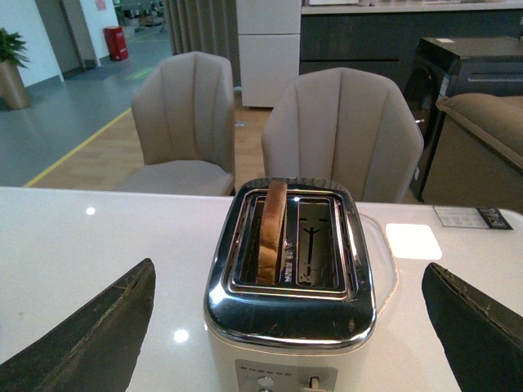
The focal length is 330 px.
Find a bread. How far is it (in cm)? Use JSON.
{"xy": [271, 233], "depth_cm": 31.9}
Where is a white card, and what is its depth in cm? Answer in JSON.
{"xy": [413, 240], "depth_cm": 61.6}
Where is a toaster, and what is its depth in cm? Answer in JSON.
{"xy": [290, 327], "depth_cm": 25.3}
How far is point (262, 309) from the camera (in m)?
0.267
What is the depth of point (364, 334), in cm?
24.7
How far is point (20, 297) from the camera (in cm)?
52.7
